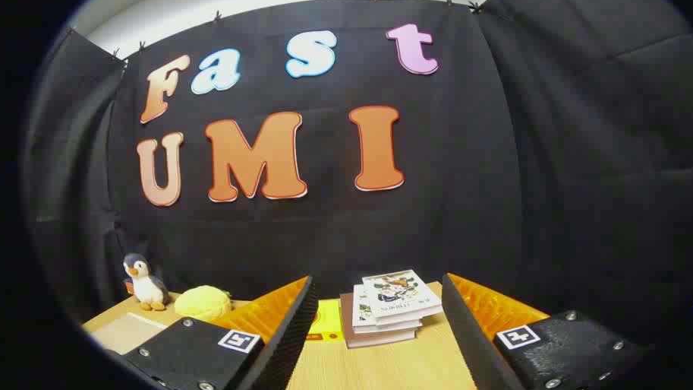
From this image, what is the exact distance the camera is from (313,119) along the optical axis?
779 mm

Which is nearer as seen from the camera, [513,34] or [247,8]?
[513,34]

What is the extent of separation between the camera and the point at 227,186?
0.788 m

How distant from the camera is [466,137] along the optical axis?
770 mm

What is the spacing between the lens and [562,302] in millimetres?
569

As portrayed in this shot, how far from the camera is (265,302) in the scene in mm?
114

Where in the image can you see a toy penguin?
[144, 283]

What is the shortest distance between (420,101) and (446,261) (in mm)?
651

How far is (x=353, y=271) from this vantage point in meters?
0.797

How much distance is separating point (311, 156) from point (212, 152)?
0.370m

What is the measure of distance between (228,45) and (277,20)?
23.8 centimetres

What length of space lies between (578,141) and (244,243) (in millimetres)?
1192

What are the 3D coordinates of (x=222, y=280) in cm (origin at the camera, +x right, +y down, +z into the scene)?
(-47.1, 36.9, 80.5)

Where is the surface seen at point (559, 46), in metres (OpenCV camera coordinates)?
(0.749, -0.605, 0.480)

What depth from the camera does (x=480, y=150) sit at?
76.5 cm

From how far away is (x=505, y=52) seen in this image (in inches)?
27.74

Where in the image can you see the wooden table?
(385, 380)
